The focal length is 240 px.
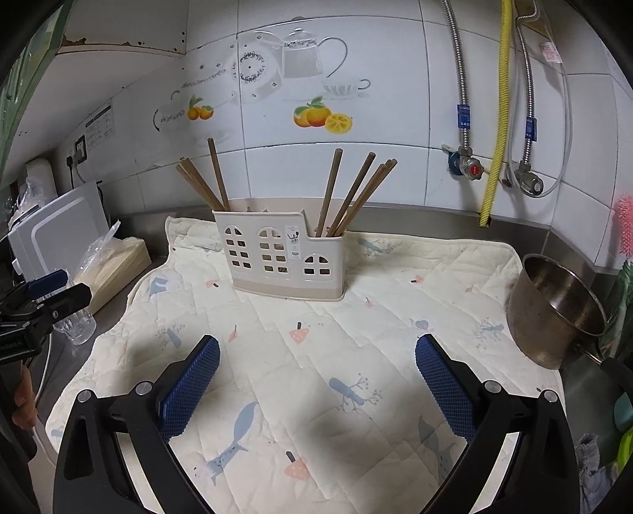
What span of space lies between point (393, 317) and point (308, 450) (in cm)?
21.6

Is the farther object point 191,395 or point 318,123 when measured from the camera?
point 318,123

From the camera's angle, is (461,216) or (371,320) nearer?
(371,320)

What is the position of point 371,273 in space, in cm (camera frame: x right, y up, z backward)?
(9.7, -0.8, -41.7)

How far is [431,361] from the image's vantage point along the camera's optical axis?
0.096 metres

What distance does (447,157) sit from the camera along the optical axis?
343 millimetres

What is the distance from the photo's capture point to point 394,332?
12.00 inches

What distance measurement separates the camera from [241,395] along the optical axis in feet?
0.772

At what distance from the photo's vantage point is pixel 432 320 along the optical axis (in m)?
0.315

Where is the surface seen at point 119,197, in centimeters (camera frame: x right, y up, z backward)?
(-56.6, 20.6, -50.9)

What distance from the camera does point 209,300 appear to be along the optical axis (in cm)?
37.9

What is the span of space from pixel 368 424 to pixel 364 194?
24.3cm

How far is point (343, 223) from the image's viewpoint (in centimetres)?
29.9

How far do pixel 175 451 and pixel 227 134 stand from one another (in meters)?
0.498

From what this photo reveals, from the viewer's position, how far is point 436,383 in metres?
0.086

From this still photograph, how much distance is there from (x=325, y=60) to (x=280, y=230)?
300 mm
